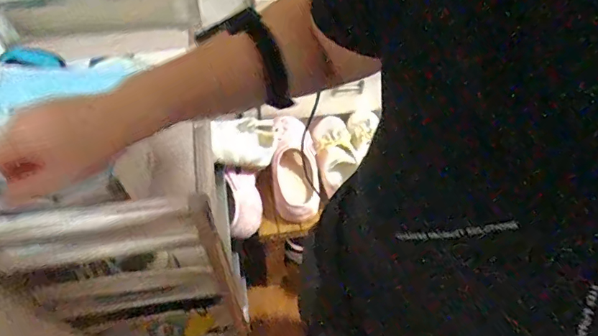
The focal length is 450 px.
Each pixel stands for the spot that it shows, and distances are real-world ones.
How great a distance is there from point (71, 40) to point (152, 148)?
1.042ft

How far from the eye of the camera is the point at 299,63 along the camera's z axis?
0.44 meters

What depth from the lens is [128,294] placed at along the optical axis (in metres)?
0.76

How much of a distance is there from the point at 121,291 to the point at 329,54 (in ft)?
1.81

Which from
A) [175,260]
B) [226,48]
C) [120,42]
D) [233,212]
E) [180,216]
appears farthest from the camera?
[233,212]

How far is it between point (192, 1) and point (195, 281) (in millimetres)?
500

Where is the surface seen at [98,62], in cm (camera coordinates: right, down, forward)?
(-30.6, -16.0, 68.5)

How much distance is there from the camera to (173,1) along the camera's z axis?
773 millimetres

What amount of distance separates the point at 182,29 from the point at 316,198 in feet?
1.46

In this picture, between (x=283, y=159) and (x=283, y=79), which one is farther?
(x=283, y=159)

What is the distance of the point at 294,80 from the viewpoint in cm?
44.7

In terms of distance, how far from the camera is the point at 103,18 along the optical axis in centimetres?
77.0

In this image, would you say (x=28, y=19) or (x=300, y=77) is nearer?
(x=300, y=77)

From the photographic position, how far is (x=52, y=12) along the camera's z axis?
0.77 m

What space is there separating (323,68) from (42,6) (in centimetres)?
56.1

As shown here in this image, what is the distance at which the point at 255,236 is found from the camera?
1.03m

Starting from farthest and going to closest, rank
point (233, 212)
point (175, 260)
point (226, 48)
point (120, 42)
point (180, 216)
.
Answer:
point (233, 212)
point (120, 42)
point (175, 260)
point (180, 216)
point (226, 48)

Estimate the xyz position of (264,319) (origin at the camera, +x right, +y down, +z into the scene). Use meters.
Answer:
(-0.099, 0.432, 1.278)

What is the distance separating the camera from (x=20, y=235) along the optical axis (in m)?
0.54

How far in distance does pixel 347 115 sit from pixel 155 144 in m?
0.55

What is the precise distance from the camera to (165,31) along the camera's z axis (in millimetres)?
832

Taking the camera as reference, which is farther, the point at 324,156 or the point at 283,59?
the point at 324,156

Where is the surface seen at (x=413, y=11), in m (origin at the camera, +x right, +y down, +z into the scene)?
(0.117, -0.160, 0.459)
